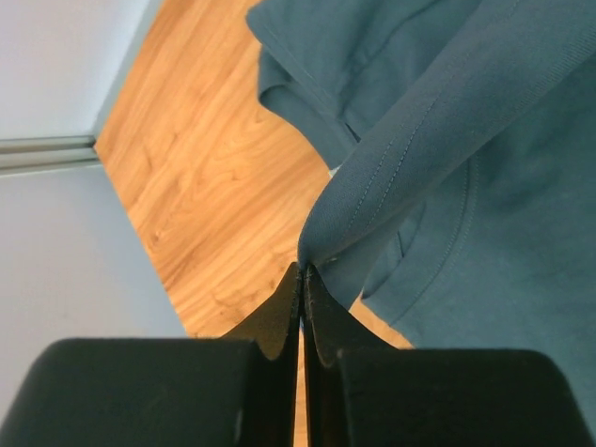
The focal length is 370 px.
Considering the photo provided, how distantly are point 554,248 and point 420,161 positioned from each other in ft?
0.315

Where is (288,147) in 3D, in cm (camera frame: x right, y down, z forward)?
(-0.7, -5.7, 27.9)

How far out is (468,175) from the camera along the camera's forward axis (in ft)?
0.651

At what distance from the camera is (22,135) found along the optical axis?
44.7 centimetres

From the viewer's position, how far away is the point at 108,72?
42.4 cm

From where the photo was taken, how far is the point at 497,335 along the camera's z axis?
0.692ft

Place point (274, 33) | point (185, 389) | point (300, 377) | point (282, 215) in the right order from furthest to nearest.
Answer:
point (282, 215) → point (274, 33) → point (300, 377) → point (185, 389)

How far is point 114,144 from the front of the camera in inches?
17.24

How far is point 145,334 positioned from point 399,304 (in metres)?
0.338

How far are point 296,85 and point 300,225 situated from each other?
0.104 meters

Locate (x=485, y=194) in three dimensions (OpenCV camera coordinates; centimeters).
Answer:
(10.2, -1.6, 19.7)

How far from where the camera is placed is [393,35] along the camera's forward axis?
208mm

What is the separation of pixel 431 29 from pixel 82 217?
17.99 inches

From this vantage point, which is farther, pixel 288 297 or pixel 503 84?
pixel 503 84

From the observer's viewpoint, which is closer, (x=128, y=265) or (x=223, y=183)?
(x=223, y=183)

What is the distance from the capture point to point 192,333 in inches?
16.98

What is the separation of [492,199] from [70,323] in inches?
17.25

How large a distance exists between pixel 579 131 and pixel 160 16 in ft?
1.111

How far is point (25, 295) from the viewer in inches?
15.64

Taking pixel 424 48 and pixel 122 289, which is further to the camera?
pixel 122 289

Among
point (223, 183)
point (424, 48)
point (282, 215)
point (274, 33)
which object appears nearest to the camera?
point (424, 48)

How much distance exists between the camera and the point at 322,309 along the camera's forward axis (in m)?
0.097

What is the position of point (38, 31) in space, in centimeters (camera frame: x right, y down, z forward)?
(-23.7, -17.5, 33.7)
